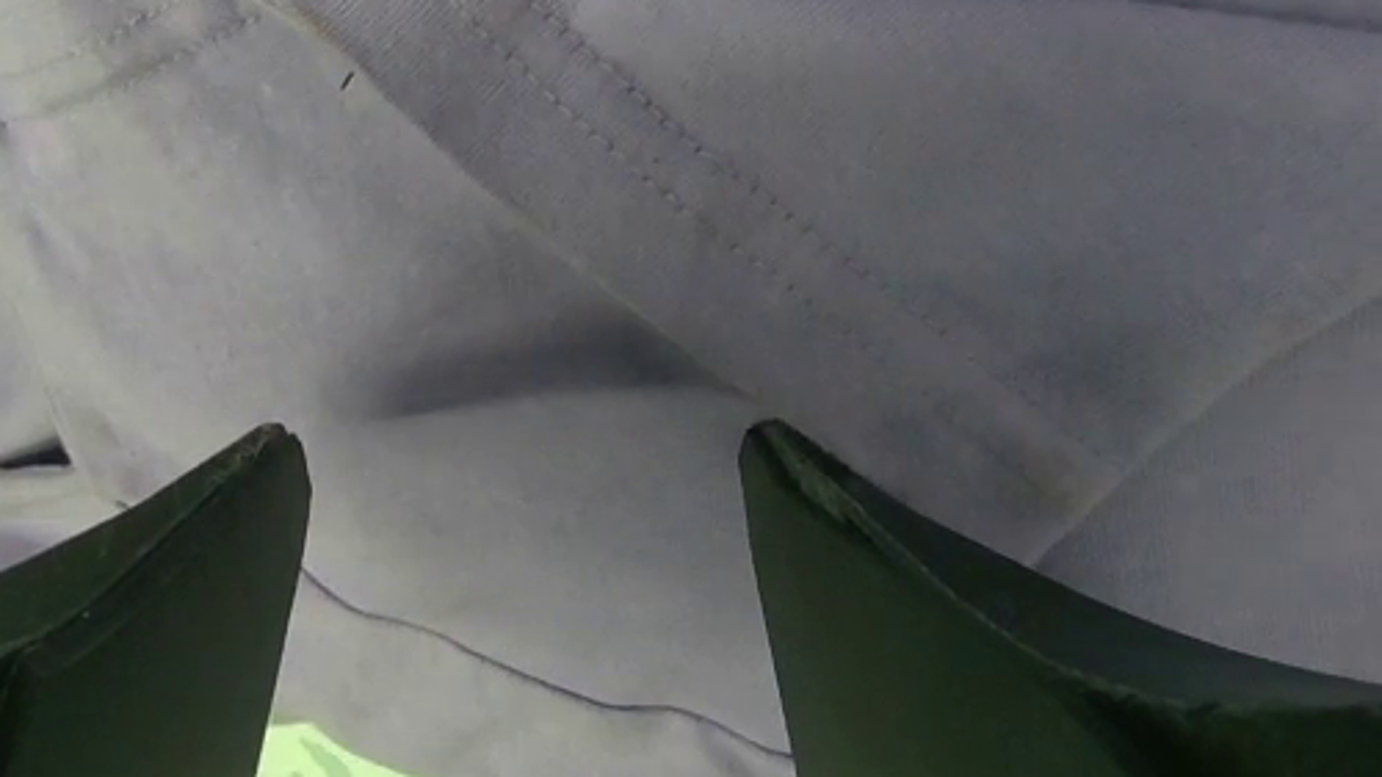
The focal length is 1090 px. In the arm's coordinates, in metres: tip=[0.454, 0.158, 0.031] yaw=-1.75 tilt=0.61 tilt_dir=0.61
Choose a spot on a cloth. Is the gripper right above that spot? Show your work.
Cloth: pixel (603, 56)
Going straight down, the gripper lands at: (564, 399)
Error right in the image ~ 0.004 m
Error up in the image ~ 0.052 m
Image right, in the arm's axes = (cos(yaw), sin(yaw)) = (cos(-1.75), sin(-1.75)) = (-0.178, -0.984)
Image up, in the arm's axes = (-sin(yaw), cos(yaw)) = (0.984, -0.178)
Move = error right * image right + error up * image up = 0.004 * (-0.178, -0.984) + 0.052 * (0.984, -0.178) = (0.050, -0.013) m
New position = tip + move = (0.454, 0.158) + (0.050, -0.013) = (0.504, 0.145) m
Length of the move = sqrt(0.050**2 + (-0.013)**2) = 0.052 m
Lined up (within 0.02 m)? 0.052 >= 0.02, so no
